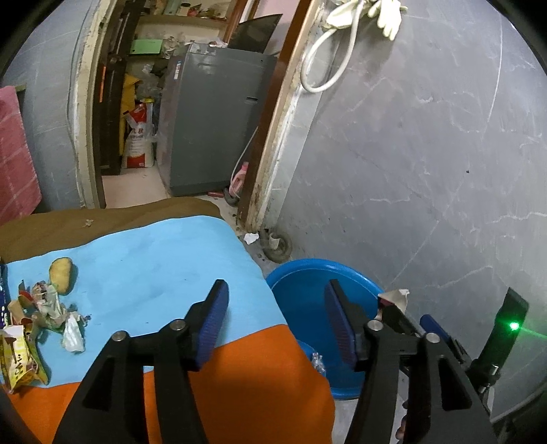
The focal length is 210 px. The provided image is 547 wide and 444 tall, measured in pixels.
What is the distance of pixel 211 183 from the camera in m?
1.182

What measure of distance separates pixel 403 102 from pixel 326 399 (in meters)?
0.694

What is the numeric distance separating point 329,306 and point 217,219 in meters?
0.178

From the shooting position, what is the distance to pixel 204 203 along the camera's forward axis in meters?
0.265

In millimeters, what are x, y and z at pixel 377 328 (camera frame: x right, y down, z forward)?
(41, 39, 70)

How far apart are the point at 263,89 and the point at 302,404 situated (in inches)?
47.56

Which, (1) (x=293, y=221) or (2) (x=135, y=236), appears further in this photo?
(1) (x=293, y=221)

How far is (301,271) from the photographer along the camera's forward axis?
390 millimetres

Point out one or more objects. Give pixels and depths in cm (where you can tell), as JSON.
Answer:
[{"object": "grey cabinet", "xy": [212, 120], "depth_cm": 92.2}, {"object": "yellowish scrap", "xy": [61, 270]}, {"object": "hose", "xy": [351, 47]}, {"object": "grey marbled wall", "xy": [427, 154], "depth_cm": 43.2}, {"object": "sack", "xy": [137, 143], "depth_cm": 116.2}, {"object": "orange cloth", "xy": [239, 386], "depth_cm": 11.0}]

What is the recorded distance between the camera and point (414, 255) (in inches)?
20.23

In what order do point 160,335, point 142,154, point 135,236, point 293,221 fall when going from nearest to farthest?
point 160,335
point 135,236
point 293,221
point 142,154

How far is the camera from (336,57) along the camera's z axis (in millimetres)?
572

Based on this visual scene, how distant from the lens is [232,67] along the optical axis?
0.777 meters

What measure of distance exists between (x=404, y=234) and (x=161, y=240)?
0.608m

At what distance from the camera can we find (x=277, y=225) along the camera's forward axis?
3.528 feet

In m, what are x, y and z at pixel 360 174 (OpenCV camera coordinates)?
(0.285, -0.186, 0.639)

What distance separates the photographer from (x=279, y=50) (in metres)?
0.814

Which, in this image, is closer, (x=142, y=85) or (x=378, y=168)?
(x=378, y=168)
